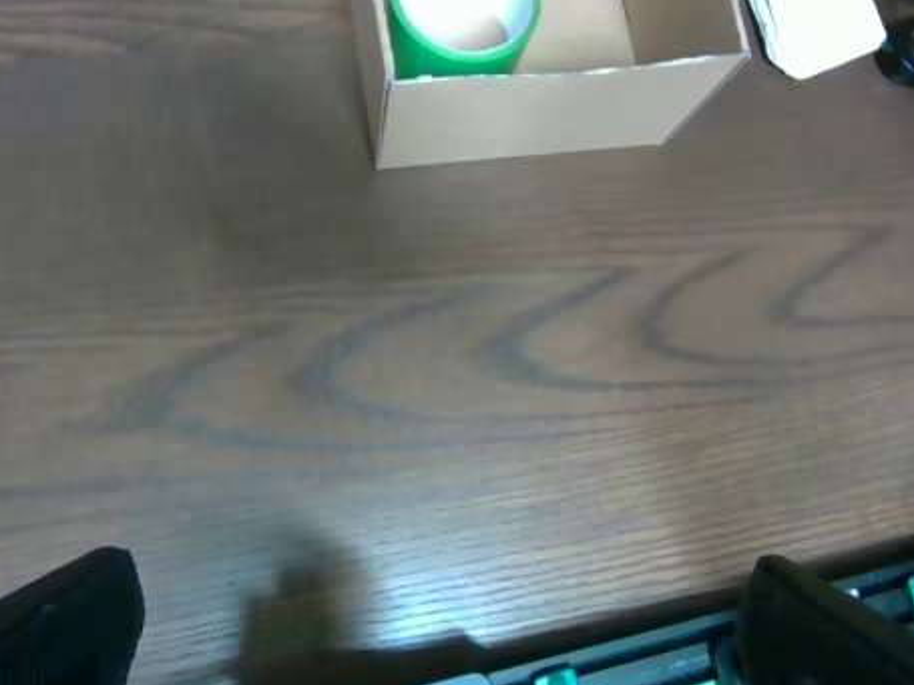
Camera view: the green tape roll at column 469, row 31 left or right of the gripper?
right
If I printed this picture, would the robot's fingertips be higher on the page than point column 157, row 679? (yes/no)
Yes.
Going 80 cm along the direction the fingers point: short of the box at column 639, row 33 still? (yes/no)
No.
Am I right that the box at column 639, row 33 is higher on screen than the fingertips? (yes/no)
Yes.
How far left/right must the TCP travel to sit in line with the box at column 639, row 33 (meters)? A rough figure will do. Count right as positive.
+0.13
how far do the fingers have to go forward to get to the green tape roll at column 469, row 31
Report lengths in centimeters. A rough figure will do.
40
